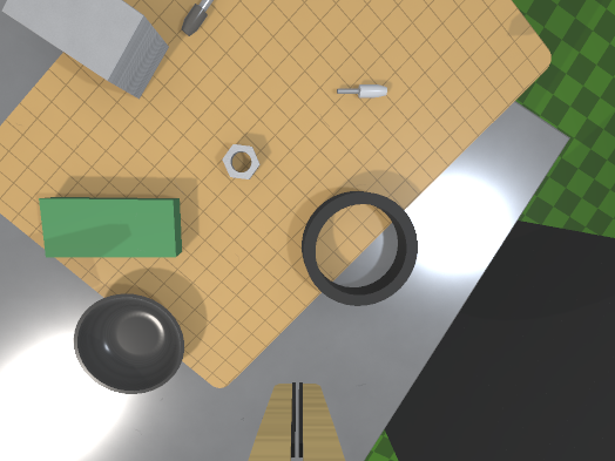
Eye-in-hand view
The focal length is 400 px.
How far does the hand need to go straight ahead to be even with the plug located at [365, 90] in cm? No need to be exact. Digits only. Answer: 25
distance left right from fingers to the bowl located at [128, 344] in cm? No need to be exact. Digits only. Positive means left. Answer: 15
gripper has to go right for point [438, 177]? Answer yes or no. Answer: yes
